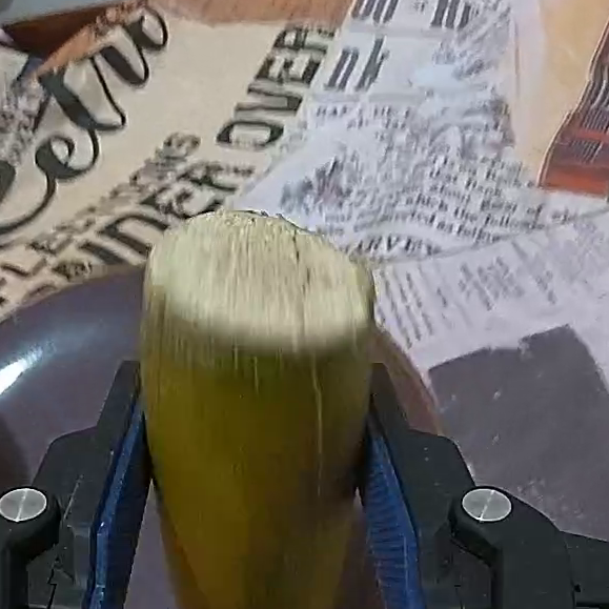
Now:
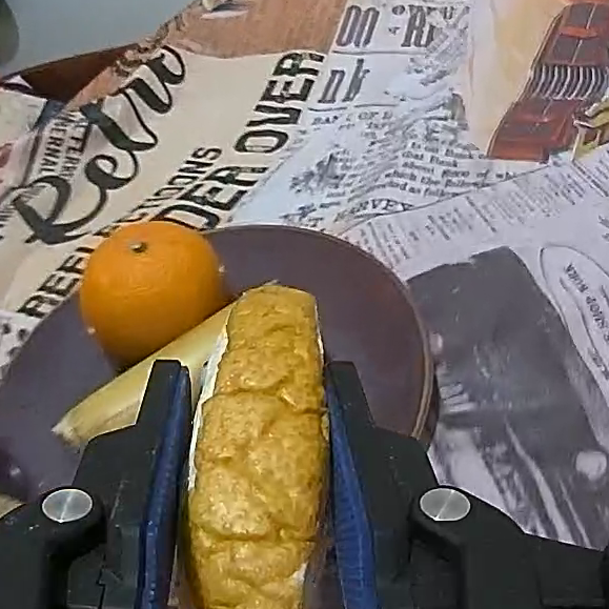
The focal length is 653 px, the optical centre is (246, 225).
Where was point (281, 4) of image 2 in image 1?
out of view
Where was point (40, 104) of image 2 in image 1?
[20, 63]
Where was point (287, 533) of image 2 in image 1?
moved
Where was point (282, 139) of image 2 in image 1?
[276, 133]
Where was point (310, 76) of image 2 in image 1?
[317, 55]
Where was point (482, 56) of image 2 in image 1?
[528, 49]
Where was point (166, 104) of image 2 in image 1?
[141, 78]
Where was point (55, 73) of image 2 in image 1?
[37, 29]
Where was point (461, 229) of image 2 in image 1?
[507, 293]
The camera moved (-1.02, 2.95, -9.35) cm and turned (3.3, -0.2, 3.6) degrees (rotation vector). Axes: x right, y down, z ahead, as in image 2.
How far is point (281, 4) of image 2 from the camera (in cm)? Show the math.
In image 1: out of view, so can't triangulate
Depth by eye ≈ 59.7 cm
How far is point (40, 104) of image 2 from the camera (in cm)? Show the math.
In image 1: (20, 63)
Lens distortion: too large to triangulate
Depth by eye ≈ 104.0 cm
